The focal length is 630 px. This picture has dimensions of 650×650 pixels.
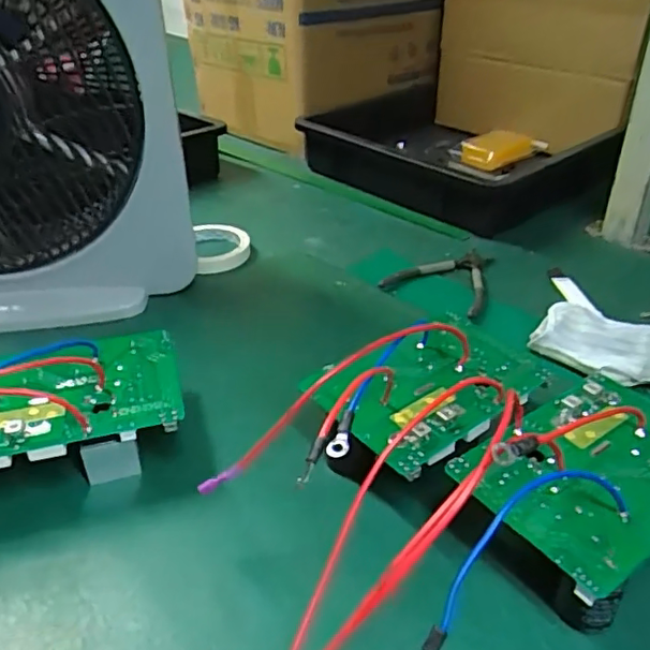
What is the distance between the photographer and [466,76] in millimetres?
1071

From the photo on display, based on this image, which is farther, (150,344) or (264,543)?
(150,344)

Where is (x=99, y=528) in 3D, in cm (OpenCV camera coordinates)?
(-14.7, 13.2, 40.8)

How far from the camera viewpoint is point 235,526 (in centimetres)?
41.0

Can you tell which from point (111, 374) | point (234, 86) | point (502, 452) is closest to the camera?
point (502, 452)

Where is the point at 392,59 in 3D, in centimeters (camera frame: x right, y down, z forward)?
(10.9, -43.2, 102.0)

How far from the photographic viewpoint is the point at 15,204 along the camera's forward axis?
57.4 centimetres

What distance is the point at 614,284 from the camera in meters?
0.72

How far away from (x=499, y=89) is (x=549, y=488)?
853mm

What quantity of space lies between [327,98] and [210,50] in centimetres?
20.5

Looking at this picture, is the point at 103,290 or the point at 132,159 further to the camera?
the point at 103,290

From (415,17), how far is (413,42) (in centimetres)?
3.7

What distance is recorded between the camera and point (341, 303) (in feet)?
2.13

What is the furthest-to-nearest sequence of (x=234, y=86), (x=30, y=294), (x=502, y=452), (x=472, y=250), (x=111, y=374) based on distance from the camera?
1. (x=234, y=86)
2. (x=472, y=250)
3. (x=30, y=294)
4. (x=111, y=374)
5. (x=502, y=452)

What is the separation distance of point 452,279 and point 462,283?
16 mm

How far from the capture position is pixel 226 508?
42.0 centimetres

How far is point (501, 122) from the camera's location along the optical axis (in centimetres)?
104.4

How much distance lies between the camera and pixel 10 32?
1.656ft

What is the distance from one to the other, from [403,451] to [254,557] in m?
0.12

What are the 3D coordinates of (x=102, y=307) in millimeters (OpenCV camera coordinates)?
(-217, -17, 611)

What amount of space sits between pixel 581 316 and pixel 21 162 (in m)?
0.51

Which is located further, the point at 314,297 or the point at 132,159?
the point at 314,297

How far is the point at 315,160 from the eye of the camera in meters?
0.92
